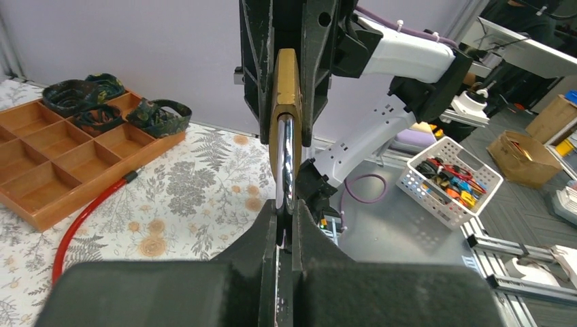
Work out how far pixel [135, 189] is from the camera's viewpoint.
roughly 59.5 centimeters

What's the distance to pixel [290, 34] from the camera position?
roughly 21.1 centimeters

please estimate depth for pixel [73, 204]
roughly 51.4 centimeters

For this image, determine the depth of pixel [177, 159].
roughly 68.5 centimeters

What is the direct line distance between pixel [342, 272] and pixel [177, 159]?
roughly 70.6 centimeters

